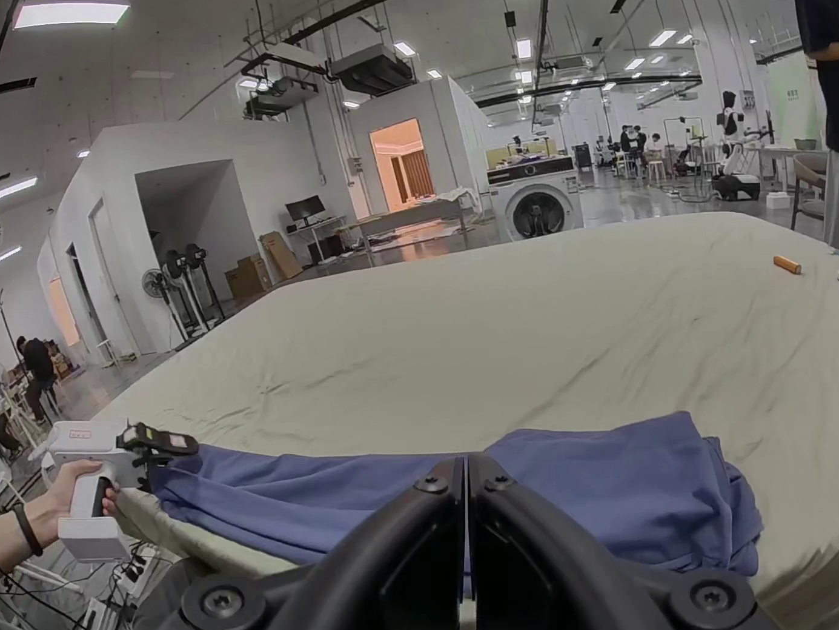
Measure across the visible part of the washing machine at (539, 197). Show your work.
Actual span ≈ 59.4 cm
Edge pixels: (493, 207), (579, 189)
Span in the image = √((579 − 493)² + (207 − 189)²) = 88 px
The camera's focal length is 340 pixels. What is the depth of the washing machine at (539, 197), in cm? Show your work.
Distance from the camera = focal length × actual span ÷ span in the image = 340 × 59.4 ÷ 88 = 229.5 cm
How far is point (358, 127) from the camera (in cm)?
665.8
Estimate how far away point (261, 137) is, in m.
5.19
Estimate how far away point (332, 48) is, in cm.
566.9
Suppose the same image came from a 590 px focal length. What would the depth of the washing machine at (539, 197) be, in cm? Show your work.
Distance from the camera = focal length × actual span ÷ span in the image = 590 × 59.4 ÷ 88 = 398.2 cm
